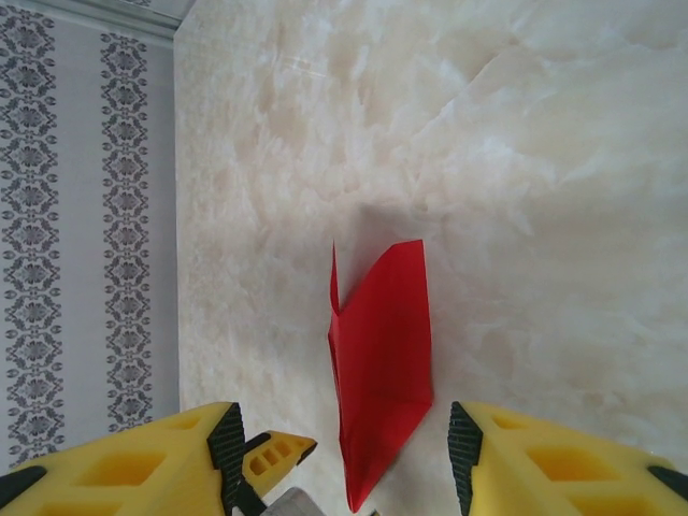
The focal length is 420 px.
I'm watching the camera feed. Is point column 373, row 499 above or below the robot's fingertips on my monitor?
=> Below.
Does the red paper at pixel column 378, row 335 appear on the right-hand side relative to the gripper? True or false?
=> True.
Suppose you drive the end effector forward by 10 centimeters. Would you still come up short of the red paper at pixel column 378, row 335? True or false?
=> True.
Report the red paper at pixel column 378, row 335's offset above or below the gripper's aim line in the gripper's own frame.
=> Down 9.9 centimeters.
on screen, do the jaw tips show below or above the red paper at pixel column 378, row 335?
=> Below.
